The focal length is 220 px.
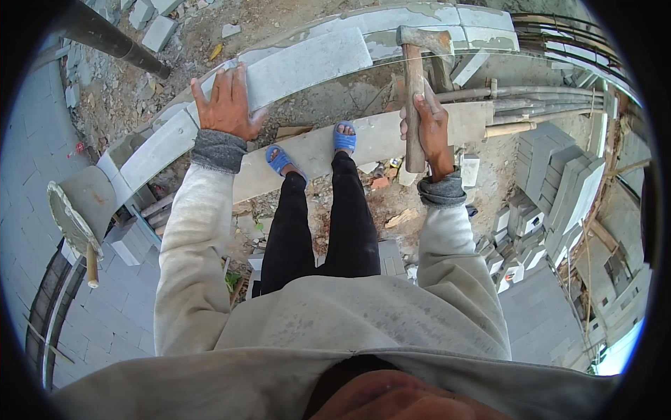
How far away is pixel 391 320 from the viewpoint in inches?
9.67

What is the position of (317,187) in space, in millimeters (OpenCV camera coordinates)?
(-139, -176, 1671)

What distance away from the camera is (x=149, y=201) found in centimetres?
142.1

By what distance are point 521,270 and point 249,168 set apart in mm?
3388

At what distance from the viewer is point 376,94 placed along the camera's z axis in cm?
123.2

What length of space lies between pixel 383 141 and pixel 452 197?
0.814 metres

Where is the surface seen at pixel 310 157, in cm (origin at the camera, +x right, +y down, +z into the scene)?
(-13.2, -27.3, 110.6)

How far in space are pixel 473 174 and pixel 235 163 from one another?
1.856 metres

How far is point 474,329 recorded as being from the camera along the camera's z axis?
19.5 cm

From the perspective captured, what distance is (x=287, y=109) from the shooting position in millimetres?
1255

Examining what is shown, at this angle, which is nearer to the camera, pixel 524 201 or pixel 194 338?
pixel 194 338

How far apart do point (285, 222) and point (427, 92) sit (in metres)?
0.615

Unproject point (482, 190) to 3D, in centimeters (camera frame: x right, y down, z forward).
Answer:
(144.7, -19.9, 177.4)

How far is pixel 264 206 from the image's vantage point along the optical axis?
173.2cm

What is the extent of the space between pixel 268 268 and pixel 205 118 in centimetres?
45.0

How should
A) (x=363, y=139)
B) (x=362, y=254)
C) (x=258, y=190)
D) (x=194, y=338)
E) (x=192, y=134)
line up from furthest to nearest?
(x=258, y=190)
(x=363, y=139)
(x=362, y=254)
(x=192, y=134)
(x=194, y=338)

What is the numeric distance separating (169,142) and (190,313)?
1.044ft

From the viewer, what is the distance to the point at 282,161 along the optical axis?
1064mm

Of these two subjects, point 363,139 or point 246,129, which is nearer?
point 246,129

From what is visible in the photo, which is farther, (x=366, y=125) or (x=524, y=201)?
(x=524, y=201)

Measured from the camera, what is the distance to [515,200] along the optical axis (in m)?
1.825

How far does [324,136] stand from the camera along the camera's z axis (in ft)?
3.463

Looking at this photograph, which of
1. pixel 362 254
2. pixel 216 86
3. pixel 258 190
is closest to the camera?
pixel 216 86
